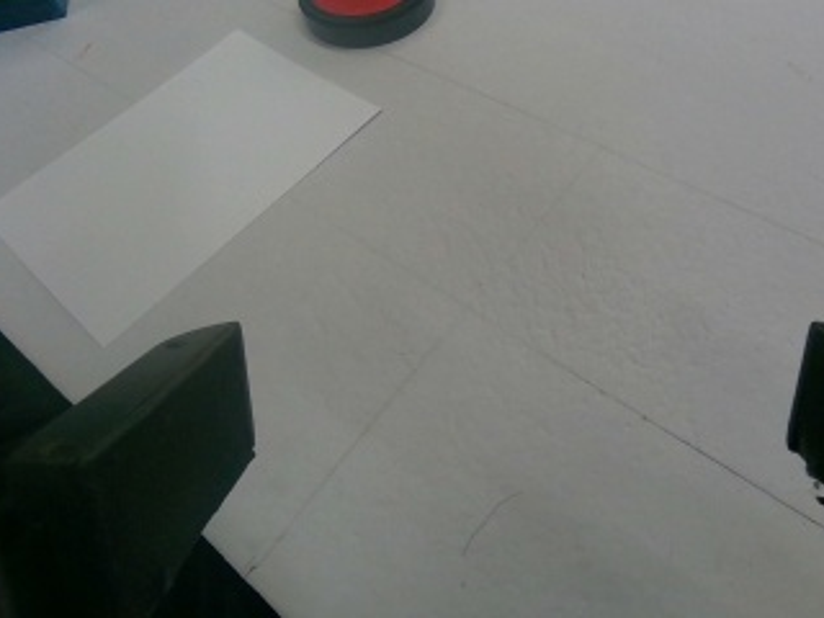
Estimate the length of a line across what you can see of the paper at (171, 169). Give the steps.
True size ≈ 14.6 cm
Opposite edges: (41, 281), (293, 65)
Size in the image = √((293 − 41)² + (281 − 65)²) = 332 px
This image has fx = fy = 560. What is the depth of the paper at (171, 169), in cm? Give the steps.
Depth = focal length × true size ÷ size in the image = 560 × 14.6 ÷ 332 = 24.6 cm
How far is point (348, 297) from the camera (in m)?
0.205
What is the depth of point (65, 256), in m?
0.226
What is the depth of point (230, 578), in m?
0.161
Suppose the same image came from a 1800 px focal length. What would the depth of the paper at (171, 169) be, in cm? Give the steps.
Depth = focal length × true size ÷ size in the image = 1800 × 14.6 ÷ 332 = 79.2 cm
